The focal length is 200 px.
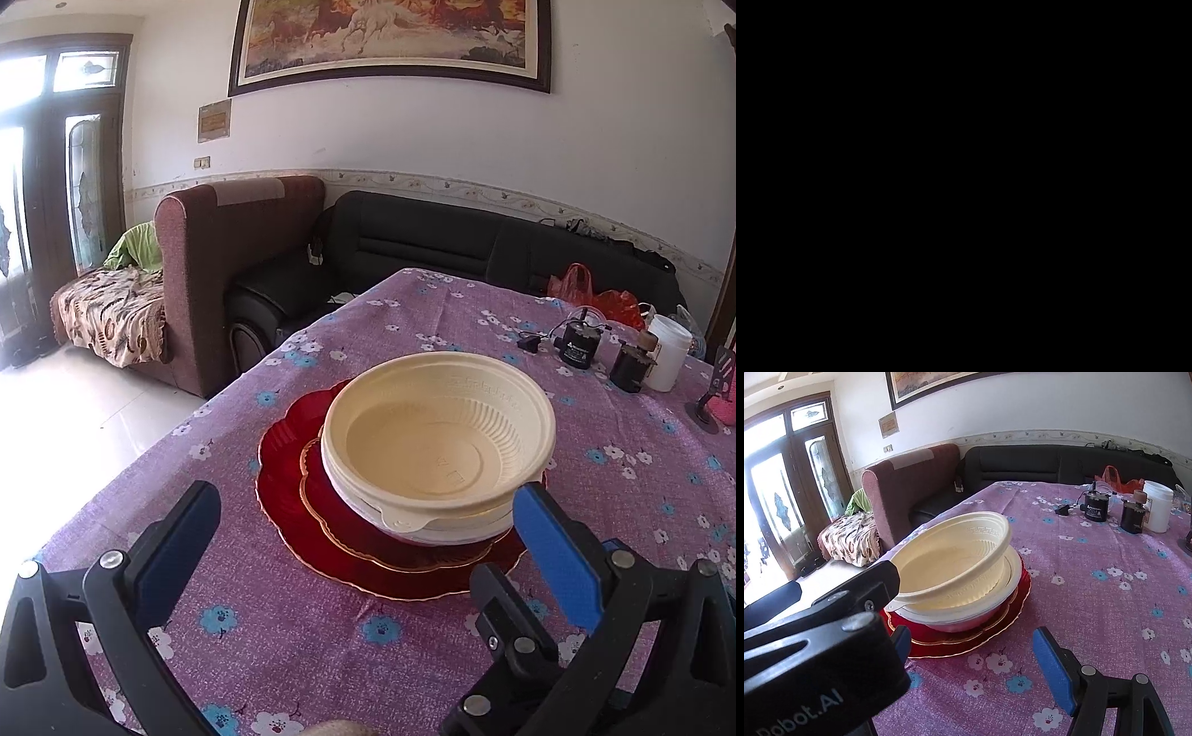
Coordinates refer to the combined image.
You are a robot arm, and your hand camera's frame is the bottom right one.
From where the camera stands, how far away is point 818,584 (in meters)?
1.84

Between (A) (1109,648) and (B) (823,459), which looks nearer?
(A) (1109,648)

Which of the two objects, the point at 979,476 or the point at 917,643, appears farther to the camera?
the point at 979,476

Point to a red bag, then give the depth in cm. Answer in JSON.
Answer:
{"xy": [1122, 486], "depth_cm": 85.8}

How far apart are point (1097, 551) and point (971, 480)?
1474 mm

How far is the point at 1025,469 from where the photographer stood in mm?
1409

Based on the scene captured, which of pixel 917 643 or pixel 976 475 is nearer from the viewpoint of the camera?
pixel 917 643

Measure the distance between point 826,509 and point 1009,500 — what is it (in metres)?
3.02

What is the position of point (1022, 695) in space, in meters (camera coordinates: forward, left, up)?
(0.142, -0.049, -0.123)

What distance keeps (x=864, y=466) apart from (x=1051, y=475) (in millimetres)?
2619

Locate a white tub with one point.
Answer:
(1157,505)

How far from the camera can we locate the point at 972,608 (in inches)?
6.38

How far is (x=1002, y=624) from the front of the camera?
0.17 m

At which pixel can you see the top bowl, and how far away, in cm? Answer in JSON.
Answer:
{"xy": [954, 551], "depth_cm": 26.2}

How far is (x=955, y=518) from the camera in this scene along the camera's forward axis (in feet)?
0.85

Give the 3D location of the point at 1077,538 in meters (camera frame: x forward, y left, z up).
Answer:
(0.335, -0.202, 0.032)

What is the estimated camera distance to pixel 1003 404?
139.9 centimetres

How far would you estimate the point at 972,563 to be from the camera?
0.25 meters

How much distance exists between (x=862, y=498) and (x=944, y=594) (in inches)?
102.73

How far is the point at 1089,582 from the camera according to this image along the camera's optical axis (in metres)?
0.24
